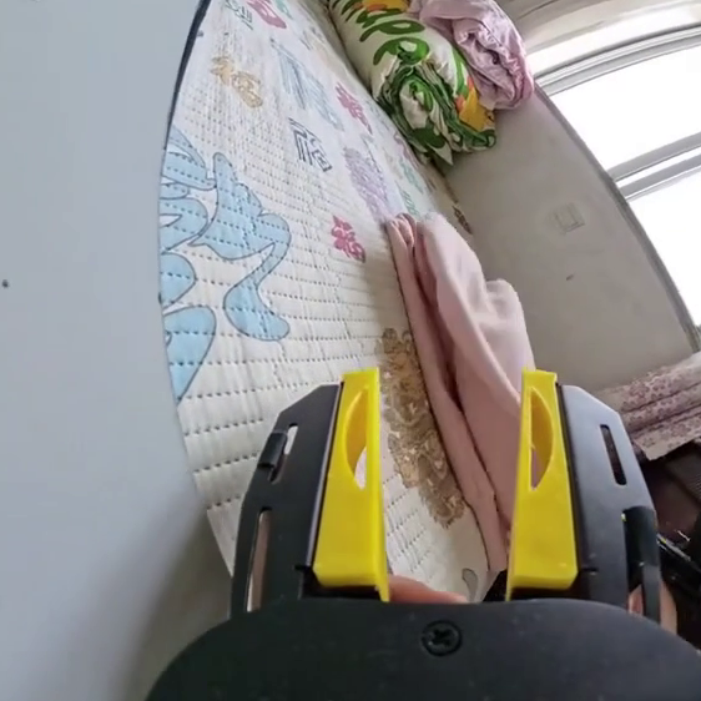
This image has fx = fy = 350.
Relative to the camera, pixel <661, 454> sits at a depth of 0.90 m.
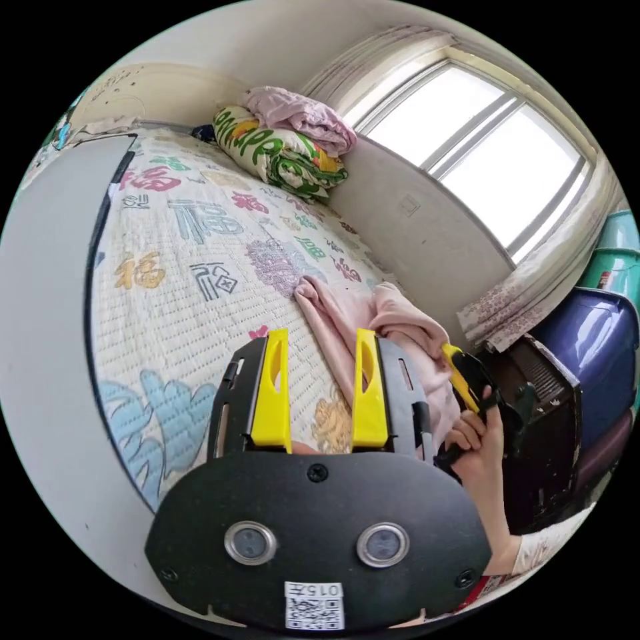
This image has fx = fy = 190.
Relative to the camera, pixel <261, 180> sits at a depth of 1.07 m.
